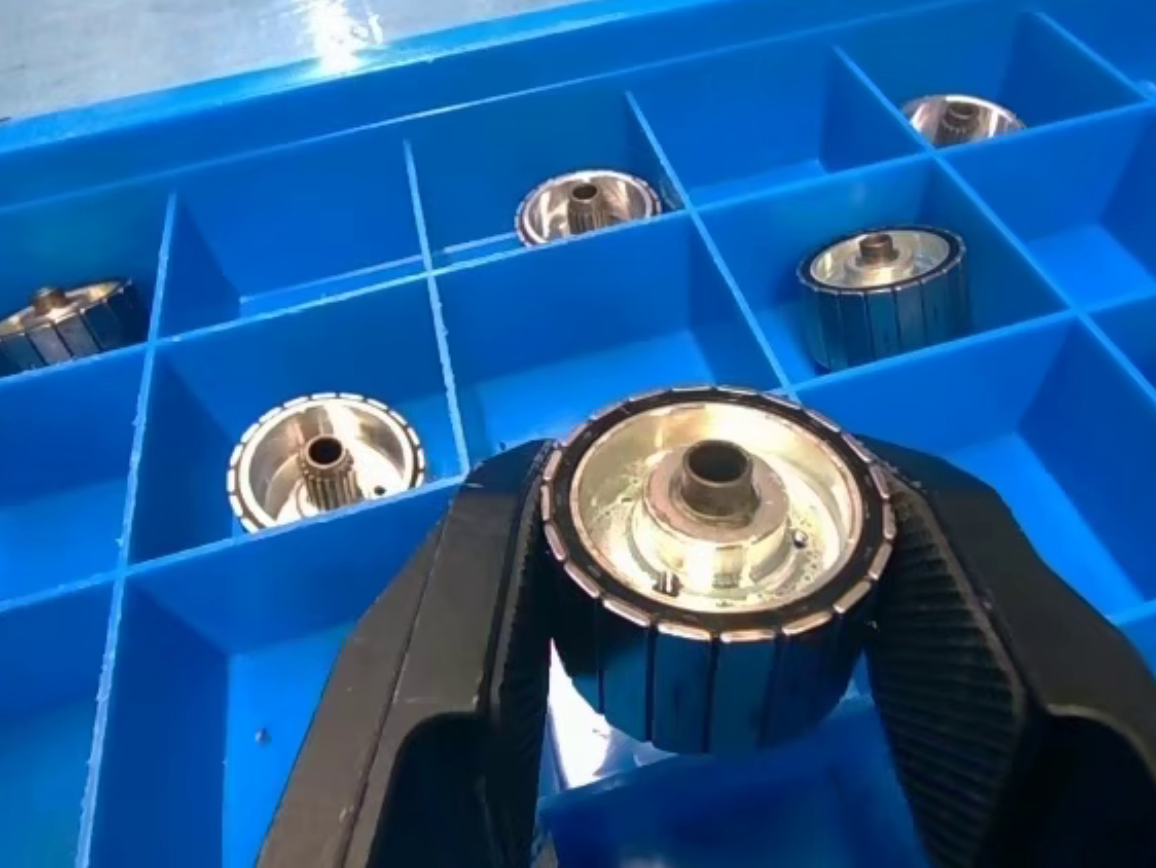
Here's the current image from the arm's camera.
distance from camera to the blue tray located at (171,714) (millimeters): 123
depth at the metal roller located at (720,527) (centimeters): 8
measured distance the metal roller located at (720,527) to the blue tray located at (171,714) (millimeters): 98
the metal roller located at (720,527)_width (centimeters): 3
